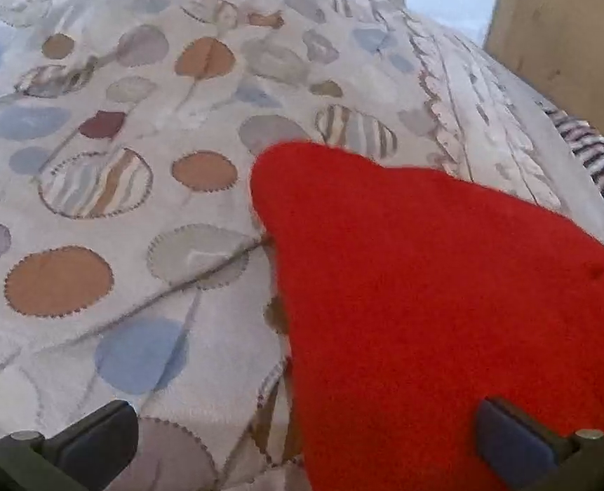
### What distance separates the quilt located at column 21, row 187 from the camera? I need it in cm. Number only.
34.6

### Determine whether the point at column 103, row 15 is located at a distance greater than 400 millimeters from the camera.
yes

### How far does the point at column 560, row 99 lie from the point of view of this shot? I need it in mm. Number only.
1134

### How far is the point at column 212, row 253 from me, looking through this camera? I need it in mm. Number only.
327

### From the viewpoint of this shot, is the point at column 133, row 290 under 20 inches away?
yes

